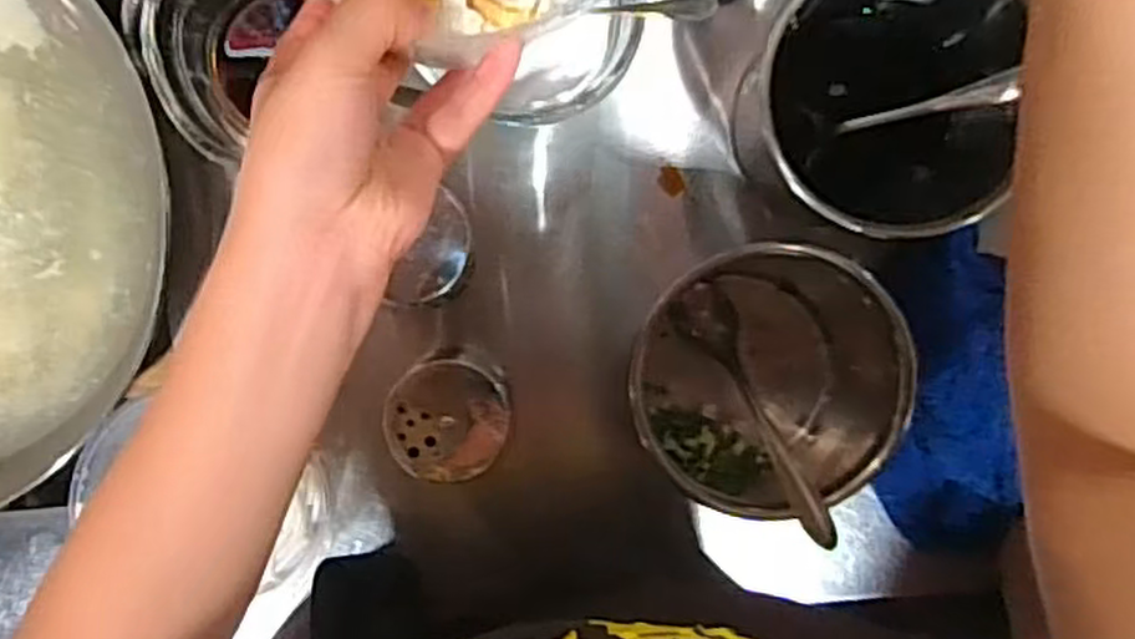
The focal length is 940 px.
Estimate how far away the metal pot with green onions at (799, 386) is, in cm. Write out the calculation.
Edge pixels: (817, 247), (819, 546)
Physical size ≈ 16.6 cm
Size in pixels = sqrt((819 - 817)^2 + (546 - 247)^2) = 299 px
Distance = focal length * physical size / size in pixels = 940 * 16.6 / 299 = 52.2 cm
